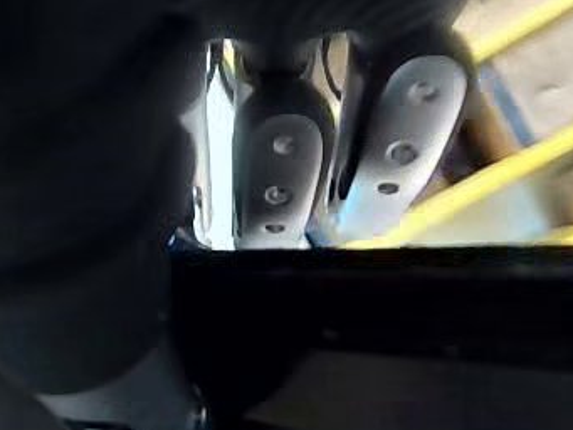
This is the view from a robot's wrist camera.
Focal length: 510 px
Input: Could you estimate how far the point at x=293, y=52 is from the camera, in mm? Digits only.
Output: 87
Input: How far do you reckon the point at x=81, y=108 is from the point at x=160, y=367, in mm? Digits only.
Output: 49
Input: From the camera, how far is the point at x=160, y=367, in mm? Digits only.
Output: 84
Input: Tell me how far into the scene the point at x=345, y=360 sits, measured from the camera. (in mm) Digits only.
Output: 108
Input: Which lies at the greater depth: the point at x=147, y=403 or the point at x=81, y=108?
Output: point at x=147, y=403
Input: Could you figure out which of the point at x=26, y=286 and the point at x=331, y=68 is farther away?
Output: point at x=331, y=68
